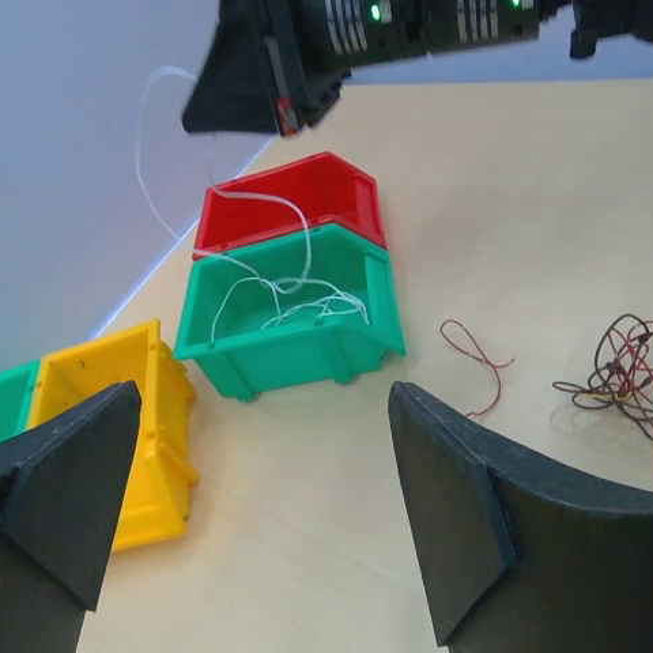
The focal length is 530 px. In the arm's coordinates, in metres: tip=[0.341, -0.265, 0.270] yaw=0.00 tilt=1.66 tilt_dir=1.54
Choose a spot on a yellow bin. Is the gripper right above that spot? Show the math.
Yellow bin: at (154, 513)
Spot straight below the gripper: (421, 634)
Error right in the image ≈ -0.170 m
Error up in the image ≈ 0.084 m
Image right, in the arm's axes = (cos(yaw), sin(yaw)) = (cos(0.00), sin(0.00)) = (1.000, 0.000)
Image up, in the arm's axes = (-sin(yaw), cos(yaw)) = (0.000, 1.000)
Move = error right * image right + error up * image up = -0.170 * (1.000, 0.000) + 0.084 * (0.000, 1.000) = (-0.170, 0.084) m
Target = tip + move = (0.341, -0.265) + (-0.170, 0.084) = (0.171, -0.181) m
Length of the move = sqrt((-0.170)^2 + 0.084^2) = 0.190 m
Lined up (within 0.02 m)? 0.190 >= 0.02, so no
